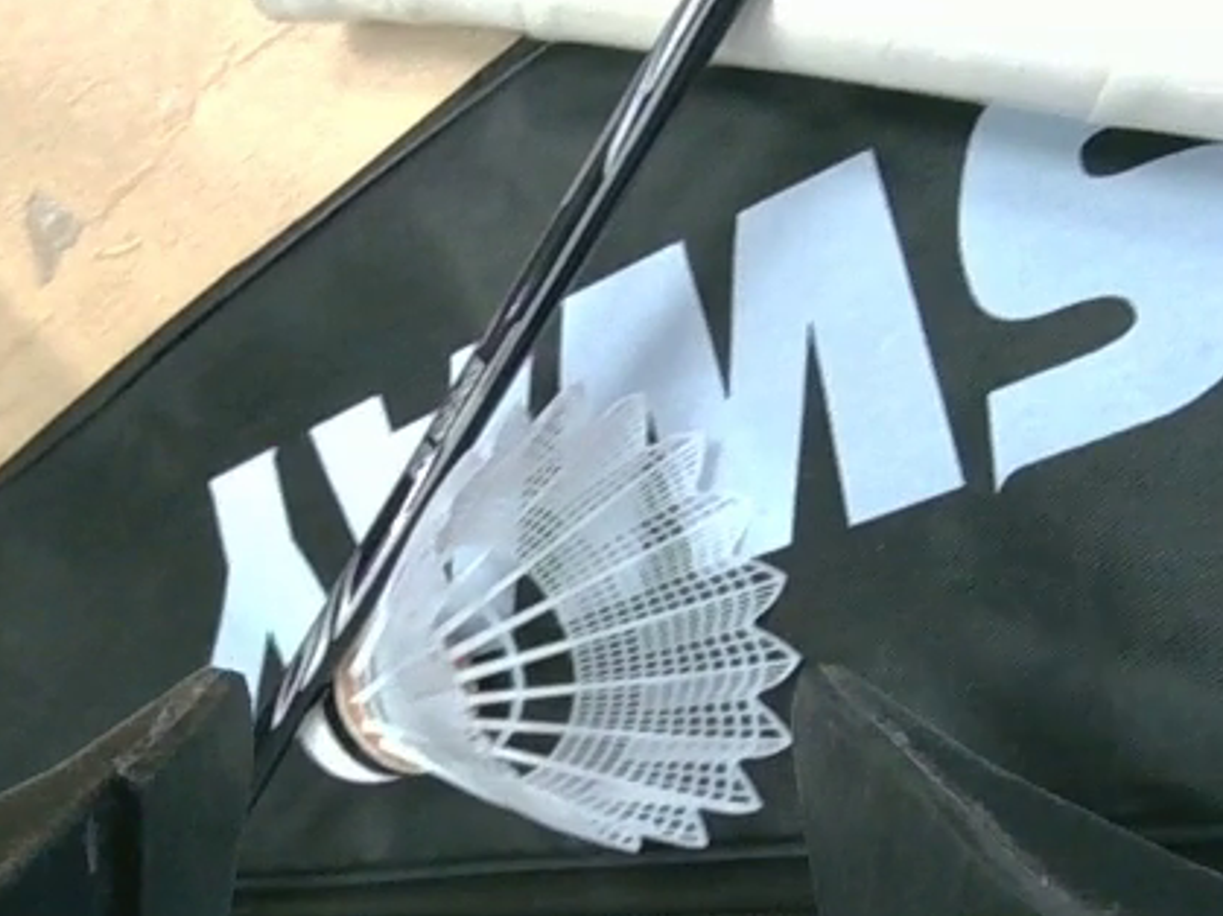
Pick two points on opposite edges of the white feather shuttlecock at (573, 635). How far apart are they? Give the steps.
Real size ≈ 6.9 cm
Edges: (526, 815), (636, 397)
Apparent size = √((636 − 526)² + (815 − 397)²) = 432 px
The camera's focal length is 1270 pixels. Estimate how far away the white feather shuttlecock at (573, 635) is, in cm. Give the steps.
Depth = focal length × real size ÷ apparent size = 1270 × 6.9 ÷ 432 = 20.3 cm
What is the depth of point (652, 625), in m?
0.198
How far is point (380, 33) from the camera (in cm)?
21.0
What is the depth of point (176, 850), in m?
0.117
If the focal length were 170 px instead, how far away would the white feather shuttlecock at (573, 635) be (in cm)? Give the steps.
Depth = focal length × real size ÷ apparent size = 170 × 6.9 ÷ 432 = 2.7 cm
